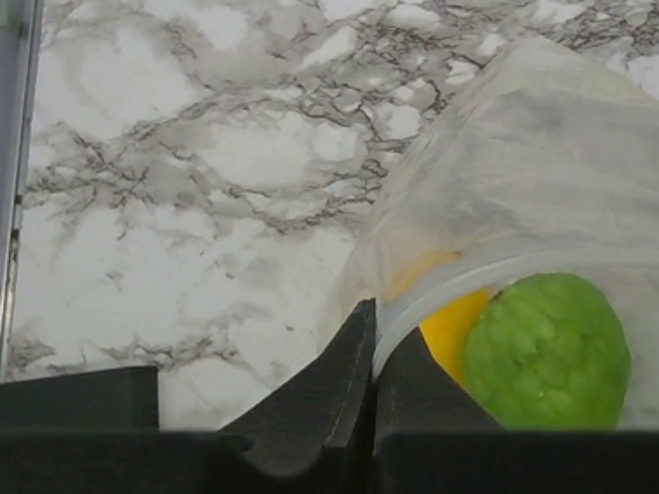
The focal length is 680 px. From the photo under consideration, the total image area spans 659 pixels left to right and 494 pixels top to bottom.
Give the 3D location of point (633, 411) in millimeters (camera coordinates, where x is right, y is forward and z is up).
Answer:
(151, 325, -82)

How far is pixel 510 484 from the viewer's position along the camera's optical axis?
0.031 metres

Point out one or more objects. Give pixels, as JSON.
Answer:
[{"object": "yellow lemon", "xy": [454, 329]}]

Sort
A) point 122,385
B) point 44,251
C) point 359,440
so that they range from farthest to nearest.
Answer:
point 44,251, point 122,385, point 359,440

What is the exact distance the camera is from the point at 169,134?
1.564 ft

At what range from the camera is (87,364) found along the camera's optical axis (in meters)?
0.473

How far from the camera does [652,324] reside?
32.7cm

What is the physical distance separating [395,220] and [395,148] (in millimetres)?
46

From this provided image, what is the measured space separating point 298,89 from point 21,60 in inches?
10.76

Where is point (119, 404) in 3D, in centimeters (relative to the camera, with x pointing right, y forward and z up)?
(-12.4, 42.5, -9.4)

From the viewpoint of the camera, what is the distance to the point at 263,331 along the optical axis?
0.422 m

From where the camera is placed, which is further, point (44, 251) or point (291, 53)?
point (44, 251)

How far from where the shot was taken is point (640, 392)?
0.325 m

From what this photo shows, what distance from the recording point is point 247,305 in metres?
0.429

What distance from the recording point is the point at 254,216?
438mm

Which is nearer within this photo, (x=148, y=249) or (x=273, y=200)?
(x=273, y=200)

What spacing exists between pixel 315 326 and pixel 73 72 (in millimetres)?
277

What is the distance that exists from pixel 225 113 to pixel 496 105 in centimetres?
18.6
